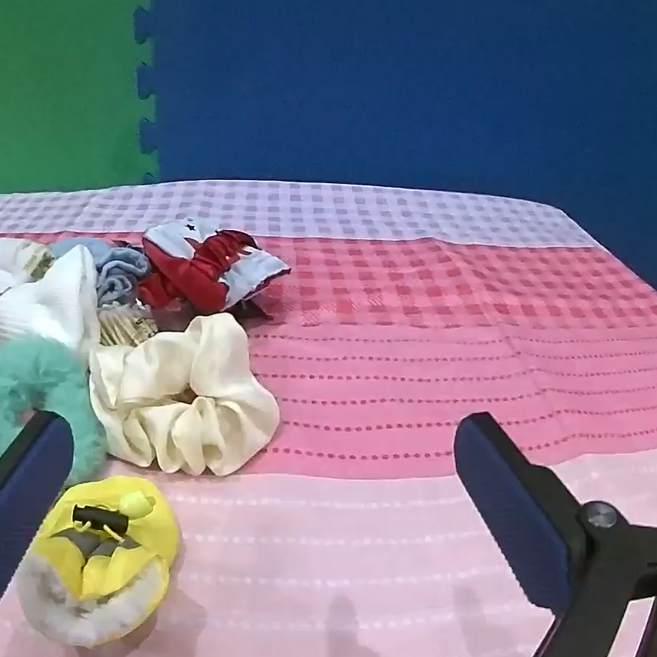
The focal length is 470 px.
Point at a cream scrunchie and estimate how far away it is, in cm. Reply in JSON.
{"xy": [216, 431], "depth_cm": 19.6}
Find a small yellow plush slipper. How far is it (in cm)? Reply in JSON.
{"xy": [92, 574], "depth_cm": 12.1}
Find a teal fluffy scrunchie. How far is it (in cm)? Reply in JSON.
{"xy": [32, 372], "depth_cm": 20.5}
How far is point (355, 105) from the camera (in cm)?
57.5
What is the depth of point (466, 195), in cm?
57.0
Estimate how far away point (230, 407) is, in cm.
20.8
